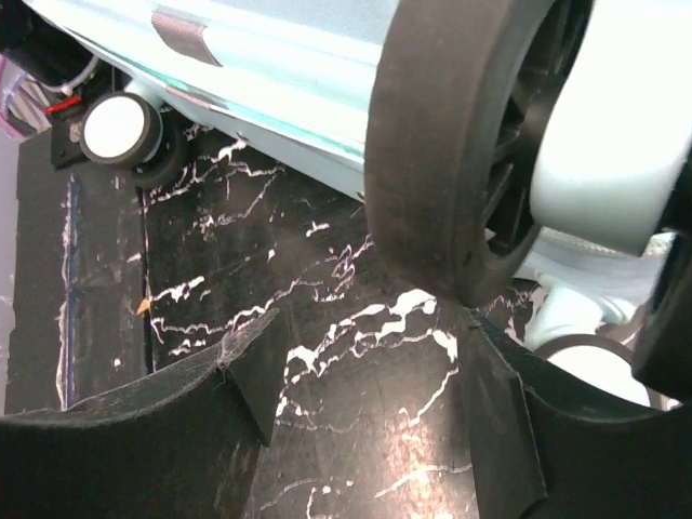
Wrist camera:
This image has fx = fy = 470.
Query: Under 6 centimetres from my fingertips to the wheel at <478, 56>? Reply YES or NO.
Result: NO.
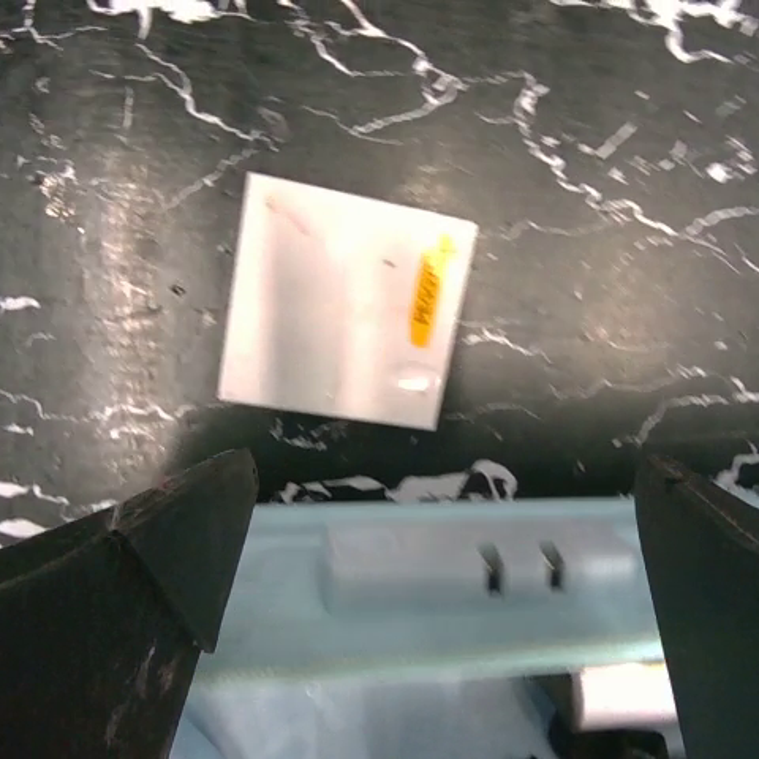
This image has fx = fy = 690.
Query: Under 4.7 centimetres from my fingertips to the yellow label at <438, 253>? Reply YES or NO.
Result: NO.
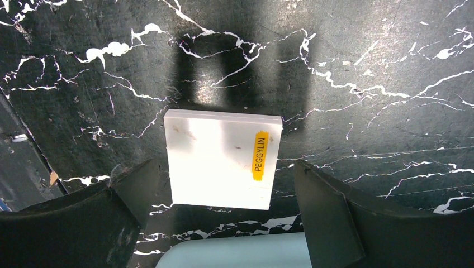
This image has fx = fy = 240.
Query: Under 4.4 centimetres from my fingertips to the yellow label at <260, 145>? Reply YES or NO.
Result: YES.
